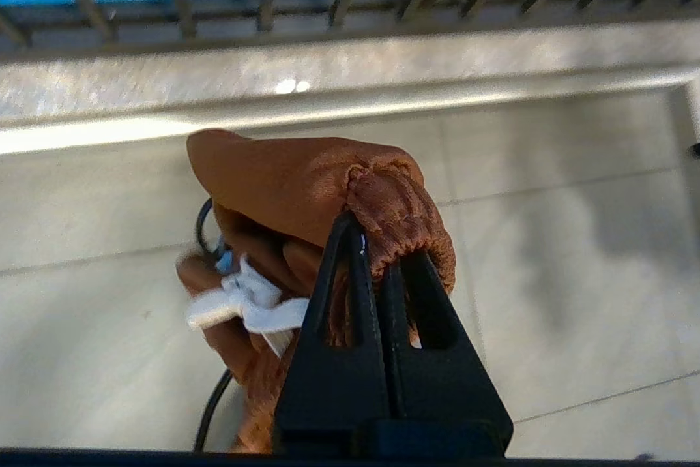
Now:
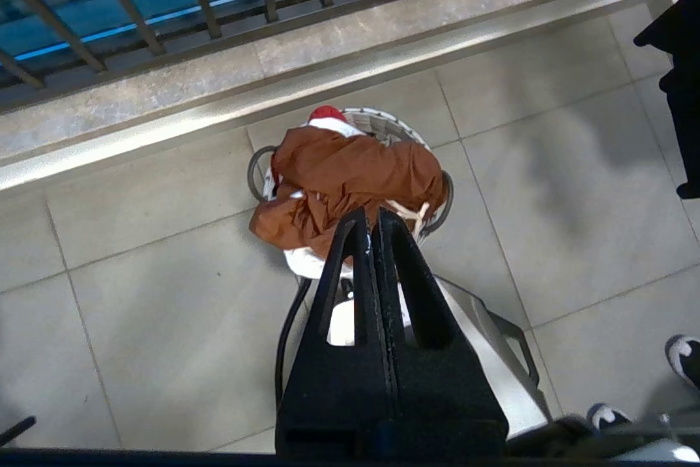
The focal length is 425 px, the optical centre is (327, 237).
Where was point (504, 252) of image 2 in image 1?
[482, 336]
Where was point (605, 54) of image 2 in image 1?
[618, 139]
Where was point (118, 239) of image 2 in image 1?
[25, 252]
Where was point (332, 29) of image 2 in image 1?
[336, 55]
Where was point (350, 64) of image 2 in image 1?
[348, 98]
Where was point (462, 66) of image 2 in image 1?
[469, 122]
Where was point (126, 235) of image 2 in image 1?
[37, 249]
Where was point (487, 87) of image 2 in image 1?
[492, 150]
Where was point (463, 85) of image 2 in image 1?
[466, 142]
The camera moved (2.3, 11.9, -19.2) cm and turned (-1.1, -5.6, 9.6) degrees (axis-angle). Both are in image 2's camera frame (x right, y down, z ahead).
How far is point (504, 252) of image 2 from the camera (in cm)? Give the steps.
Match in image 1: (482, 336)
Lens distortion: small
Corrected for the turn = (482, 336) rotated by (1.1, 5.6, -9.6) degrees = (545, 300)
Shift in y = 300 - 252 = 48 px
Pixels from centre = 300 - 237 = 63 px
Depth = (focal length · move down - pixels from centre · move ahead) / shift = (425 · 11.9 - 63 · (-19.2)) / 48 = (5057.5 - (-1209.6)) / 48 = 6267.1 / 48 = 130.6 cm
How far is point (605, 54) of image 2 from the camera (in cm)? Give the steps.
Match in image 1: (618, 139)
Lens distortion: small
Corrected for the turn = (618, 139) rotated by (1.1, 5.6, -9.6) degrees = (662, 68)
Shift in x = 662 - 605 = 57 px
Pixels from centre = 662 - 327 = 335 px
Depth = (focal length · move right - pixels from centre · move ahead) / shift = (425 · 2.3 - 335 · (-19.2)) / 57 = (977.5 - (-6432)) / 57 = 7409.5 / 57 = 130.0 cm
